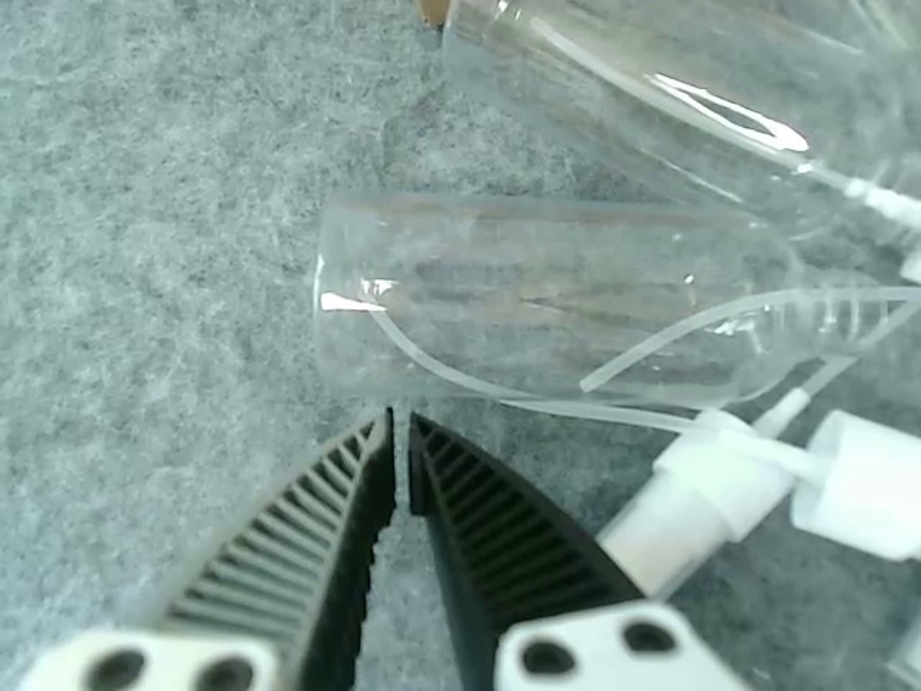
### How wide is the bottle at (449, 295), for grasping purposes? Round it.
0.05 meters.

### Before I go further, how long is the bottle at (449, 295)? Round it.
0.14 meters.

